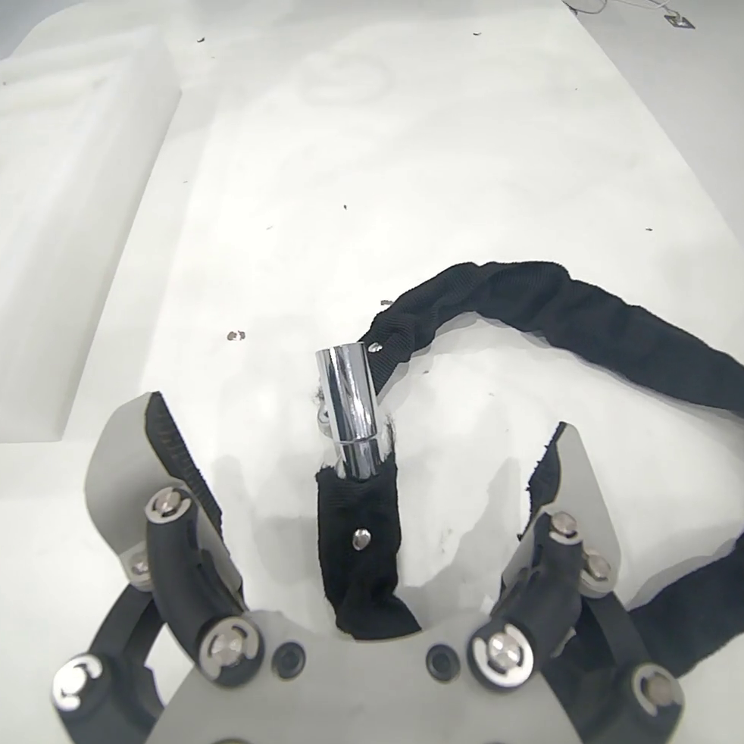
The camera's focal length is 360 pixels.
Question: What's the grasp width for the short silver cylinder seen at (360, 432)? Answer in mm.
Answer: about 17mm

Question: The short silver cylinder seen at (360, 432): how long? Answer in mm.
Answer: about 46mm

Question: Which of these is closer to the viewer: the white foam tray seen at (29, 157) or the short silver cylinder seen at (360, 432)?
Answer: the short silver cylinder

